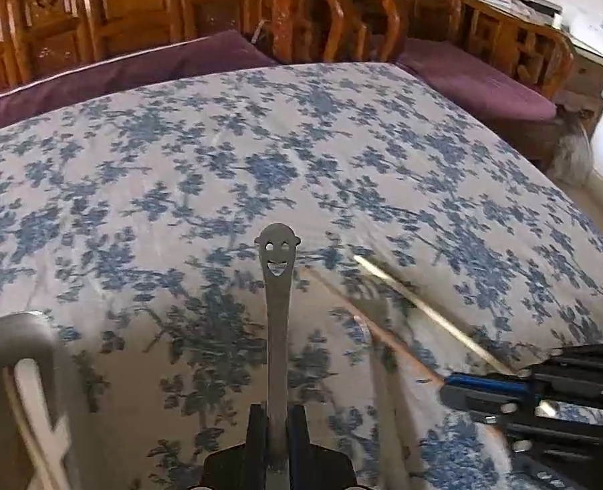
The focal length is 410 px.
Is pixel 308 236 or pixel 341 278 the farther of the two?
pixel 308 236

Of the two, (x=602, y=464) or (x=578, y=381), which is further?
(x=578, y=381)

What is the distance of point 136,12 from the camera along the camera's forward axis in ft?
3.215

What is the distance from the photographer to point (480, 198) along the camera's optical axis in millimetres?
413

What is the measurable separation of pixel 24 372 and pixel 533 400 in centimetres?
29.9

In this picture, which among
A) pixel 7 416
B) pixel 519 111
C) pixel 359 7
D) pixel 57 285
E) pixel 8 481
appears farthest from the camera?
pixel 519 111

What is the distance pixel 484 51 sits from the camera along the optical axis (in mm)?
1293

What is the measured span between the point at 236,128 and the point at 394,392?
0.345m

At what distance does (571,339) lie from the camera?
0.288 meters

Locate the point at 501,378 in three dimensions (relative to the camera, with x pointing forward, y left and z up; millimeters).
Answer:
(210, -118, -73)

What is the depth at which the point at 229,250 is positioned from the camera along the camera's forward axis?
1.047 feet

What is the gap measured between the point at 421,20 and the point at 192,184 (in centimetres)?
135.4

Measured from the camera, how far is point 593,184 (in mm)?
1524

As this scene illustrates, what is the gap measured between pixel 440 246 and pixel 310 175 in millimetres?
142

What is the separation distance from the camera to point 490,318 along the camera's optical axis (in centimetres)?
29.5

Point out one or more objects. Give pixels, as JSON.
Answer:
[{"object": "metal spoon", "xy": [277, 295]}]

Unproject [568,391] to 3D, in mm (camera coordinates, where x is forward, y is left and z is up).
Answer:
(188, -155, -76)

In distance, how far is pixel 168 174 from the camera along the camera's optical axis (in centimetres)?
38.8
